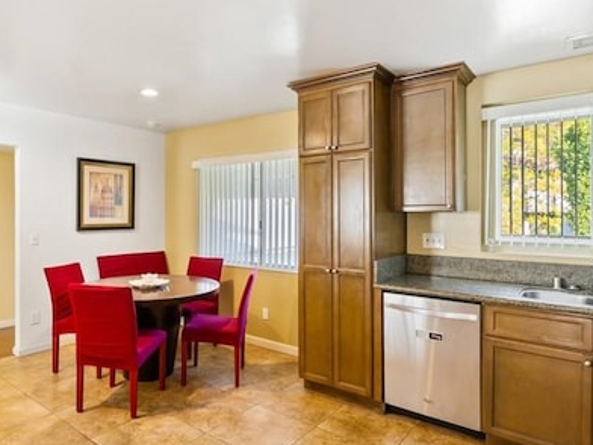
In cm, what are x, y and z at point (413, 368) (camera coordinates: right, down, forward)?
(76, 96, 283)

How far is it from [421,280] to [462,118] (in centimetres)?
121

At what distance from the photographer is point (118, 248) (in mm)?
4747

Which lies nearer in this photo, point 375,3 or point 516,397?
point 375,3

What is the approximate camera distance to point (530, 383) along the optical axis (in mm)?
2465

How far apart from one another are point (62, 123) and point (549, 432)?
474 cm

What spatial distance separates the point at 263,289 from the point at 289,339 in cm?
57

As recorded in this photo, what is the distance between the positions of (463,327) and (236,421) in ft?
5.18

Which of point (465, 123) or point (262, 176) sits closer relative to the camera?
point (465, 123)

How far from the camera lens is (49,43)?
2.45 m

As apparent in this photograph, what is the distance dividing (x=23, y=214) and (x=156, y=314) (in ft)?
5.93

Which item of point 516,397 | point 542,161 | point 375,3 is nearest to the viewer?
point 375,3

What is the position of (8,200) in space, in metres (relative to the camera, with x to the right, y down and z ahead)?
(-3.56, -0.27, 4.92)

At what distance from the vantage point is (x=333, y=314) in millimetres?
3171

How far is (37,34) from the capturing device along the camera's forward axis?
231 centimetres

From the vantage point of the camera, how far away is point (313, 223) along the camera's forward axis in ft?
10.7

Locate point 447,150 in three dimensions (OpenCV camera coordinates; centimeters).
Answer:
(104, -50, 297)

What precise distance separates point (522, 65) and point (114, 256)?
4.02 m

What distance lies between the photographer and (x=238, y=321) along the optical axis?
3371mm

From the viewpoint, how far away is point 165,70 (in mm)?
2969

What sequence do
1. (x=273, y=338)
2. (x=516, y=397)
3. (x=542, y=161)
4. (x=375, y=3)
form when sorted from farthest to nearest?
(x=273, y=338), (x=542, y=161), (x=516, y=397), (x=375, y=3)

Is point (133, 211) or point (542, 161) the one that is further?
point (133, 211)

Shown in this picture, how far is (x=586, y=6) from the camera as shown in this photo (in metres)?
2.15
